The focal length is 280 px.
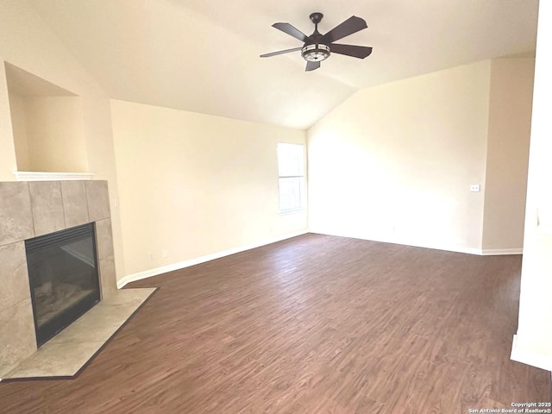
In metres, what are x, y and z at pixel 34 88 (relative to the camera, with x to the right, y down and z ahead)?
(-2.44, -1.19, 2.82)

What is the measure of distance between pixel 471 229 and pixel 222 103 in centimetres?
479

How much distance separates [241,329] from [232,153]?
344 centimetres

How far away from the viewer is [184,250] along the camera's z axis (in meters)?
4.62

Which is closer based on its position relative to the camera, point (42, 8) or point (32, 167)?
point (42, 8)

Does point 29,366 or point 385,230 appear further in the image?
point 385,230

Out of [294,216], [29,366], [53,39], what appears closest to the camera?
[29,366]

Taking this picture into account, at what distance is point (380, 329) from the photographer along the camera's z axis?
8.55 feet

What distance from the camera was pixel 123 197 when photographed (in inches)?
155

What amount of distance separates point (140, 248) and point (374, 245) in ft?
14.1

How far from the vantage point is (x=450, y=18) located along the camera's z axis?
323 cm

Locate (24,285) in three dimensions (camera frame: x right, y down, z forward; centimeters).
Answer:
(-204, 63, 227)

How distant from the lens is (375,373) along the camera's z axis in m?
2.03

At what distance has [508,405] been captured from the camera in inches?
67.7

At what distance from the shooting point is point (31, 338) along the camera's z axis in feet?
7.67

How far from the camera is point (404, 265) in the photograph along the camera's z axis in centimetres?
441

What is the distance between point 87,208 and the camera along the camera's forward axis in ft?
10.4

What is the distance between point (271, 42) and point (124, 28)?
1.70 metres

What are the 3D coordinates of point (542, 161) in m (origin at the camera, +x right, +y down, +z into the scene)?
(1.88, -0.32, 1.97)

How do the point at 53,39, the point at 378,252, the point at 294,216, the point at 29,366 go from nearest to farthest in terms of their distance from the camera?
1. the point at 29,366
2. the point at 53,39
3. the point at 378,252
4. the point at 294,216

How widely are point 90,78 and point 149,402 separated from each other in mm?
3444

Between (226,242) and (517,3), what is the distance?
507 cm

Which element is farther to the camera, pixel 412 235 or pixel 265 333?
pixel 412 235
